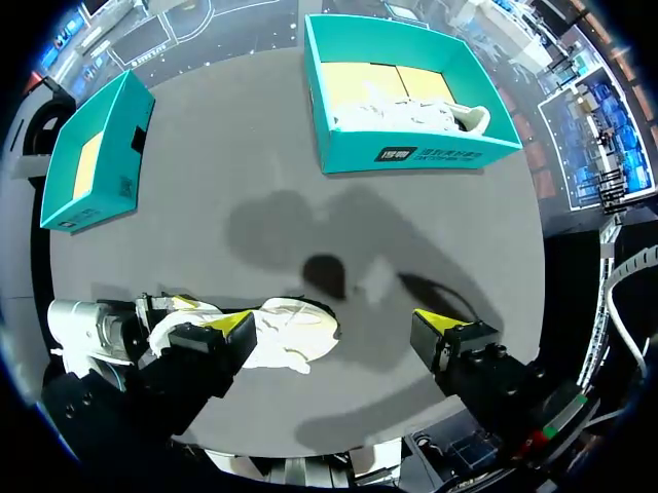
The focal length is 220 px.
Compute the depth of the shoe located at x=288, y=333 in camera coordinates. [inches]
10.6 in.
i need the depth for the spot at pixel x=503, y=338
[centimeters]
38.3 cm.
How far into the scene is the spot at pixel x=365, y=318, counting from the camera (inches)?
13.8 in.
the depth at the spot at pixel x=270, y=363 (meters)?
0.259 m.
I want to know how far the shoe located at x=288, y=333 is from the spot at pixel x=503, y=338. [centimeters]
52.0 cm.
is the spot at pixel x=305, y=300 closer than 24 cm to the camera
No.
